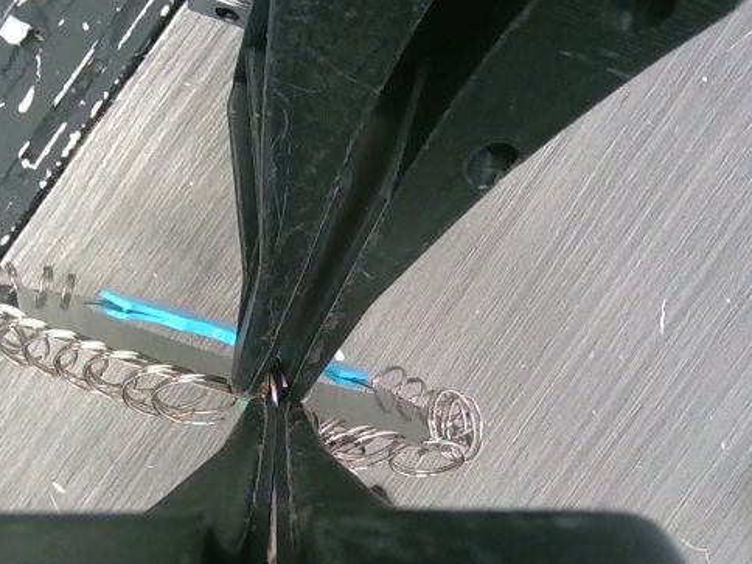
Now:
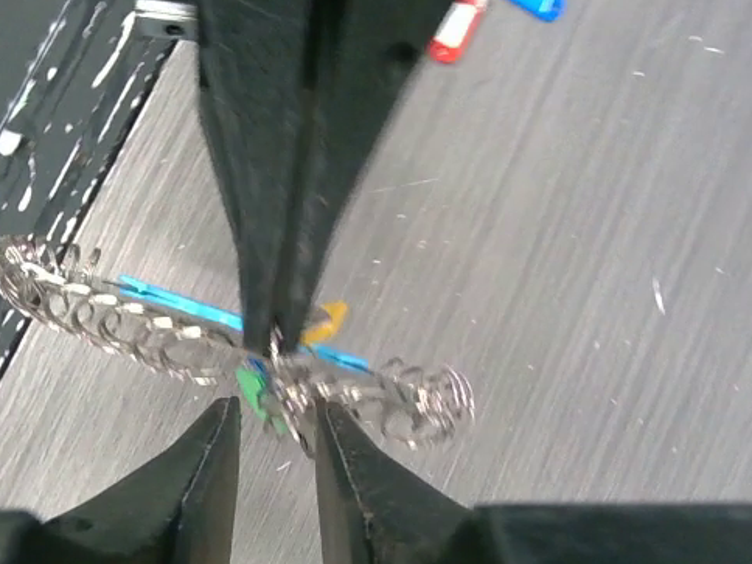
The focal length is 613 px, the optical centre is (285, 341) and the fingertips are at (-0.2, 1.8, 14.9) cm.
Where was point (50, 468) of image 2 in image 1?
[19, 394]
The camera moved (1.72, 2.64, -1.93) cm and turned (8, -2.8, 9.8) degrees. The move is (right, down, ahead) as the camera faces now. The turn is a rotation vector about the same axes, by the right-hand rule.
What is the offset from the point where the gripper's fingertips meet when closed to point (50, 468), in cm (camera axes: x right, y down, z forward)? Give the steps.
In image 1: (19, 394)
Lens distortion: small
With the camera's turn undone = (19, 394) rotated by (-8, 2.8, -9.8) degrees = (67, 522)
Parallax in y = 522 − 468 = 54 px
Pixels from centre = 522 − 341 = 181 px
Depth = (focal length × move down − pixels from centre × move ahead) ÷ parallax = (613 × 2.64 − 181 × (-1.93)) ÷ 54 = (1618.32 − (-349.33)) ÷ 54 = 1967.65 ÷ 54 = 36.4 cm
Right of the camera = (x − centre x) × depth ÷ focal length = (50 − 285) × 36.4 ÷ 613 = -14.0 cm
Down from the camera = (y − centre y) × depth ÷ focal length = (468 − 341) × 36.4 ÷ 613 = 7.5 cm
Offset = (right, down, depth) − fingertips = (-14.0, 7.5, 36.4) − (-0.2, 1.8, 14.9) = (-13.8, 5.7, 21.5) cm
If I closed now, would that point be between the fingertips? no
